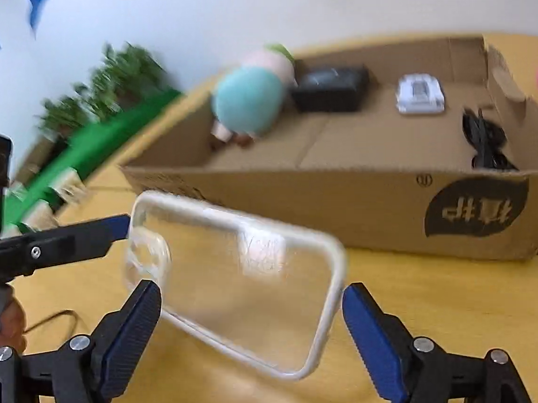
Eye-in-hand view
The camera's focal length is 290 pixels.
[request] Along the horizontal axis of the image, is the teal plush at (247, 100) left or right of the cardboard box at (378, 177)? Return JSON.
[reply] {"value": "left"}
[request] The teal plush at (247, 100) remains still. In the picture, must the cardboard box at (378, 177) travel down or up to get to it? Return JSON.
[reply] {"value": "up"}
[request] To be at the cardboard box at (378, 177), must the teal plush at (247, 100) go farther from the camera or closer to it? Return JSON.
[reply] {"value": "closer"}
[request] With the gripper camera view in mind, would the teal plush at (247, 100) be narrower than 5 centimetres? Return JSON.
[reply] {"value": false}
